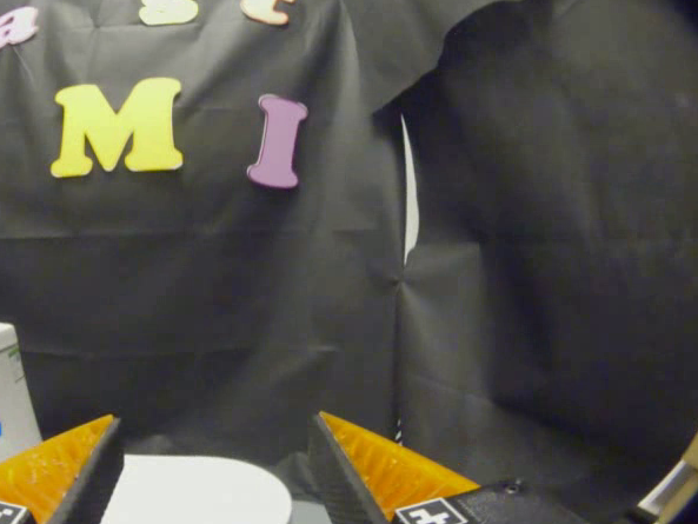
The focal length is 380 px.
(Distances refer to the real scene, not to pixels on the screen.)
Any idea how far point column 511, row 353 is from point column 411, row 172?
They're about 57.6 centimetres apart.
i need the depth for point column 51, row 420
That's 81.4 centimetres.
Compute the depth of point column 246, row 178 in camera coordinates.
97.7 centimetres from the camera.
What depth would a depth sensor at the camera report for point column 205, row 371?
Its depth is about 102.4 centimetres.
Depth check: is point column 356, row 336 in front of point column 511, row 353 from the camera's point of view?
No.
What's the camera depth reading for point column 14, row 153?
Approximately 69.3 centimetres.
